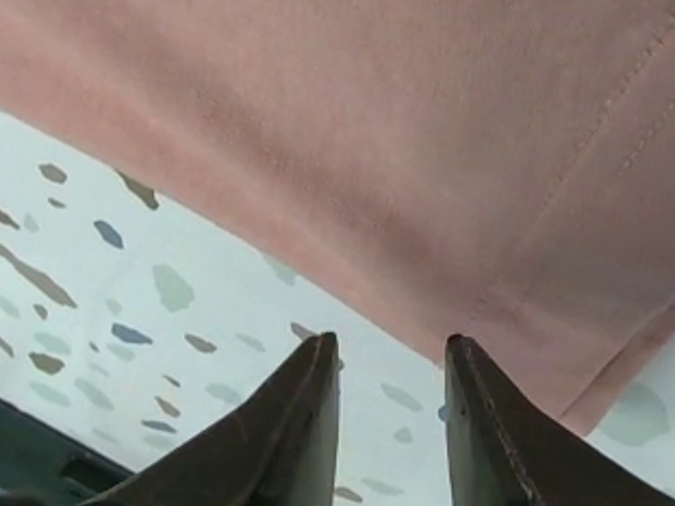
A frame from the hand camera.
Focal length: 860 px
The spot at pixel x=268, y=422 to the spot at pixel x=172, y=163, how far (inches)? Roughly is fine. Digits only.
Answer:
4
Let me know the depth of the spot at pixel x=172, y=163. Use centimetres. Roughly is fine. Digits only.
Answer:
18
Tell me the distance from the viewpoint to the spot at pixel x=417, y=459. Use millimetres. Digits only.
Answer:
240
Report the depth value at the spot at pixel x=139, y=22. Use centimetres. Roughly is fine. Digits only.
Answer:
16
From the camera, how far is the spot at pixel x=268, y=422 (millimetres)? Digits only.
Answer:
103
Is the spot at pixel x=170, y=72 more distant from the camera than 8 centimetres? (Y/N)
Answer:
Y
